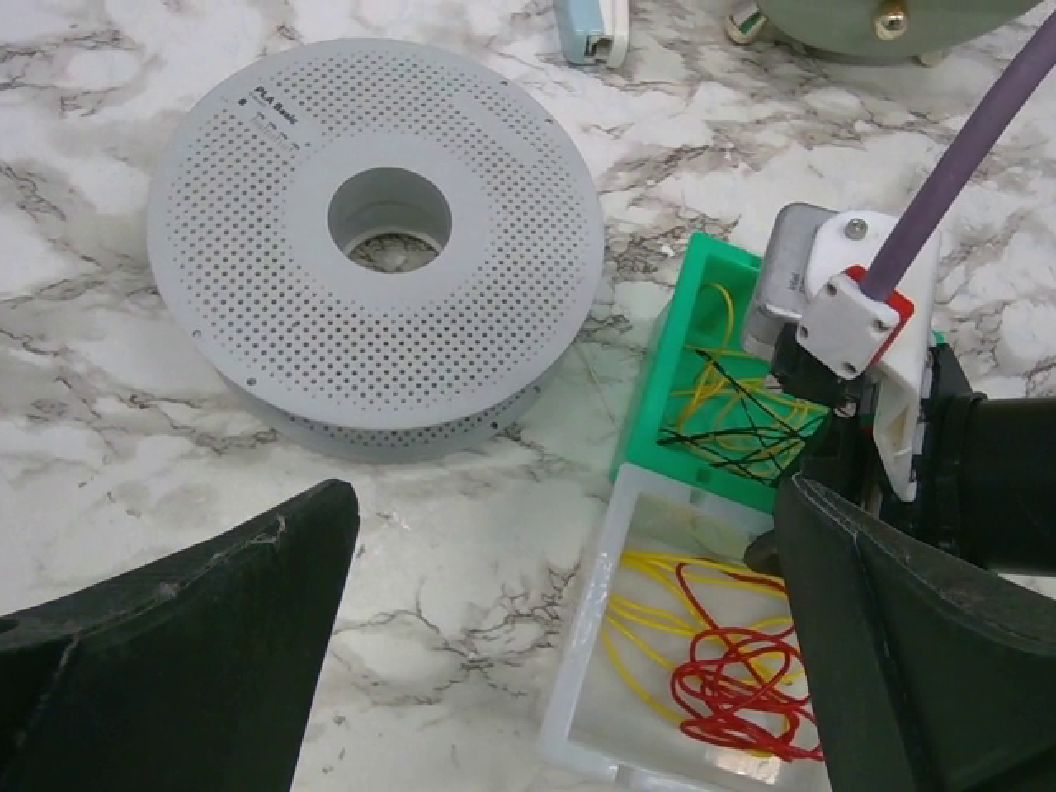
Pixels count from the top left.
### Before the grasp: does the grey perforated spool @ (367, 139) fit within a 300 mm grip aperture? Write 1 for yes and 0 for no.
1

